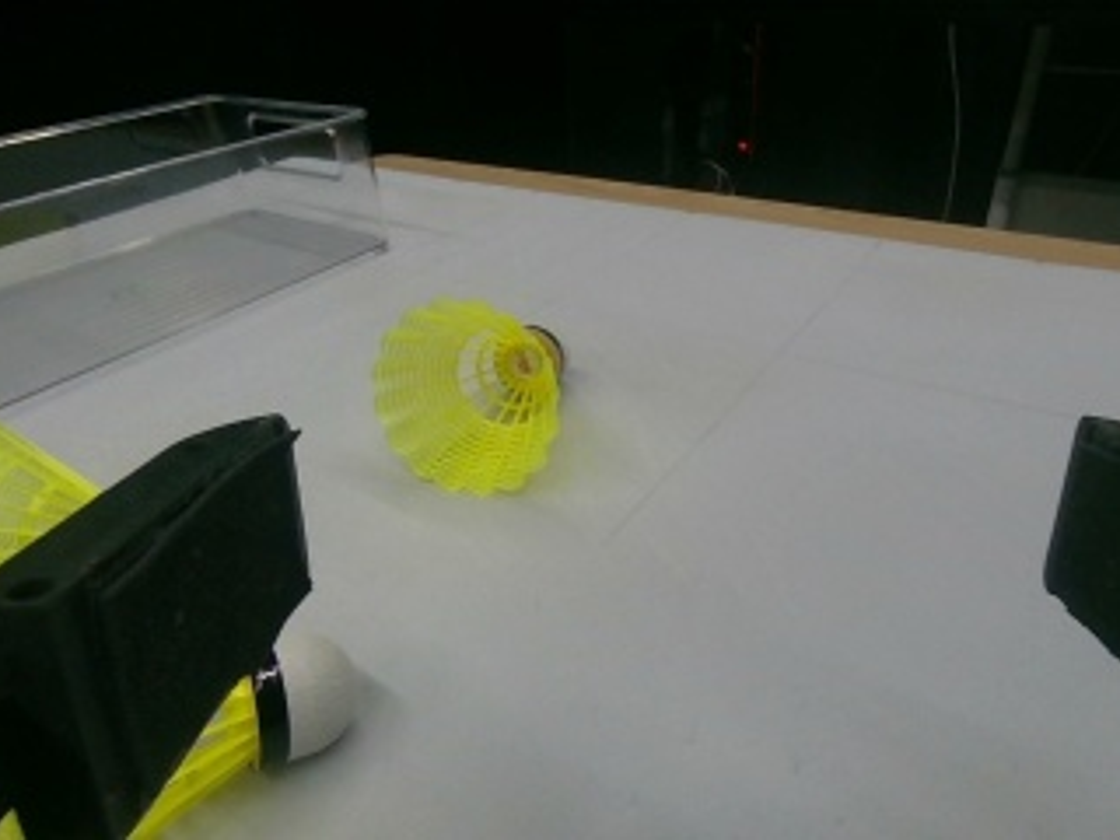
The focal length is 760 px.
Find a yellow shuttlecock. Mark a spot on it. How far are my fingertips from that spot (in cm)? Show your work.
Where the fingertips would meet: pixel (671, 464), depth ≈ 11.2 cm
Yellow shuttlecock: pixel (470, 365), depth ≈ 25.3 cm
Forward = object depth − fingertip depth = 25.3 − 11.2 = 14.1 cm
Right of the fingertips ≈ -5.5 cm
Down from the fingertips ≈ -2.4 cm
Straight-line distance = √(forward² + right² + down²) = √(14.1² + (-5.5)² + (-2.4)²) = 15.3 cm
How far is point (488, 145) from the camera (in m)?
1.347
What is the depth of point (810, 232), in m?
0.432
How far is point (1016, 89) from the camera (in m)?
1.345
